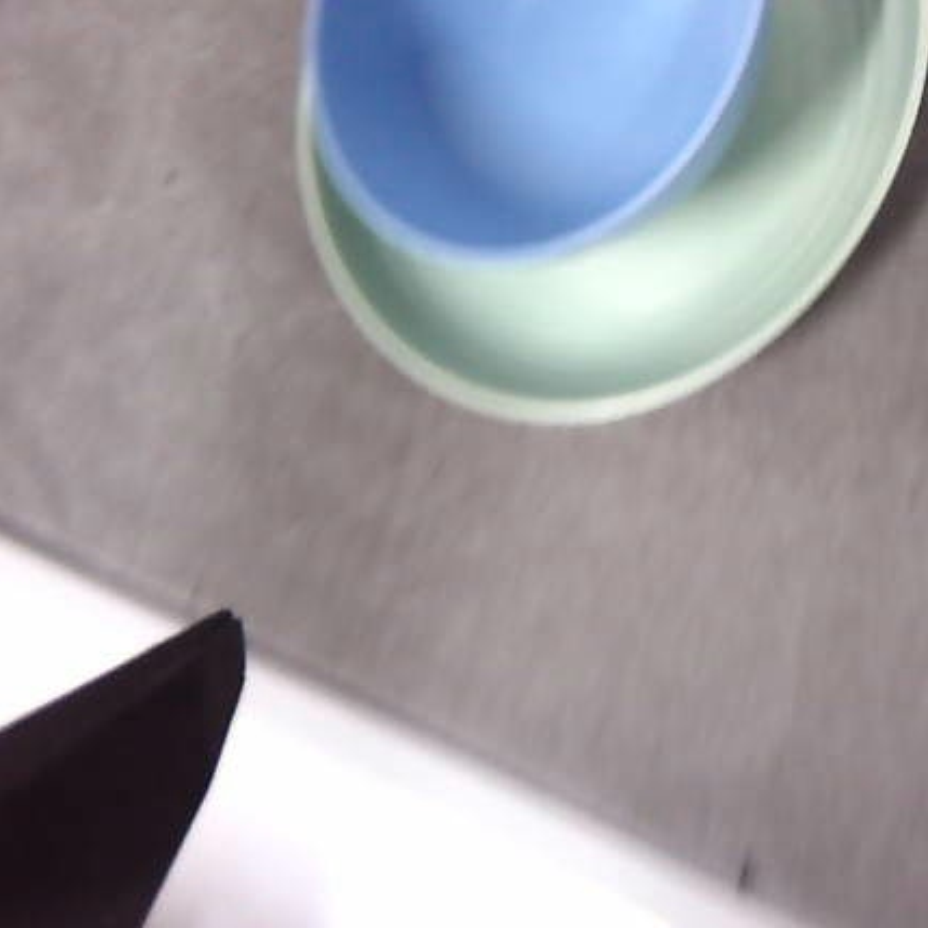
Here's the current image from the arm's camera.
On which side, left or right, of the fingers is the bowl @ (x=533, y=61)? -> That's left.
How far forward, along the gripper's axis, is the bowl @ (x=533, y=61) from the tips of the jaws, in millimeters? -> The bowl @ (x=533, y=61): 229 millimeters.
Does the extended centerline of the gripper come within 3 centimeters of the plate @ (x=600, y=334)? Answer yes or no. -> Yes
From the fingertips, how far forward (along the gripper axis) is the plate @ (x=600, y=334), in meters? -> 0.181 meters more.
